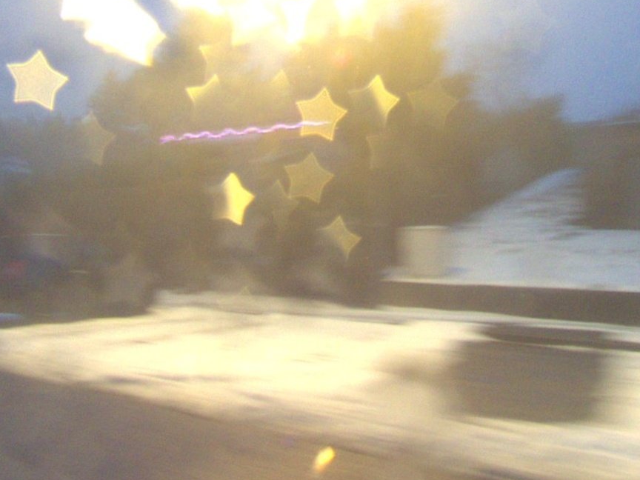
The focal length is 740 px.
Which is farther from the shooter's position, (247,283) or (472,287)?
(247,283)

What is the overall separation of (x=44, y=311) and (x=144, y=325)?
1.64 metres

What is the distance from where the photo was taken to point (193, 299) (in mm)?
15595

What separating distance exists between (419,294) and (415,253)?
76 cm

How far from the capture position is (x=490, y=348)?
33.3 feet

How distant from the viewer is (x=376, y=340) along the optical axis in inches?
415

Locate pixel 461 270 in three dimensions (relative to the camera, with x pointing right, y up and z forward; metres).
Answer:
(2.57, -0.54, 13.68)

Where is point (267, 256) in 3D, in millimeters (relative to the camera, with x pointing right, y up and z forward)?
(-1054, -316, 14621)

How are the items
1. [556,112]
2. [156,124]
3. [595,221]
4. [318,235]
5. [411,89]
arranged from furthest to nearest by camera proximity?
1. [156,124]
2. [556,112]
3. [411,89]
4. [595,221]
5. [318,235]

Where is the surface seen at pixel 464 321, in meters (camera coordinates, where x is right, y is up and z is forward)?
(2.30, -1.26, 12.03)

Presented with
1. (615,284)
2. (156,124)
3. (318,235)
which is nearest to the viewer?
(615,284)

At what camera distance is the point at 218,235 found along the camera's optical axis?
15220 mm

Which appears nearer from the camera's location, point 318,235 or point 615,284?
point 615,284

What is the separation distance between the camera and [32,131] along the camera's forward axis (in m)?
66.2

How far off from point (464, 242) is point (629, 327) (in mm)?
4770

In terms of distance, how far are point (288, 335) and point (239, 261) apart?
4.31 meters

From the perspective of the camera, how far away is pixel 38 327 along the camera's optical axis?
11237 mm

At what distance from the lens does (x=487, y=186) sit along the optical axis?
62.0 feet

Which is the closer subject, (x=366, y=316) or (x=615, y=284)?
(x=615, y=284)

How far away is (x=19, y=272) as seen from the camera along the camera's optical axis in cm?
1119

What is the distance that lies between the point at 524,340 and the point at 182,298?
7.89 meters

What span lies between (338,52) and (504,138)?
2175 cm

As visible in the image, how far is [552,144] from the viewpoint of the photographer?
25.0 m
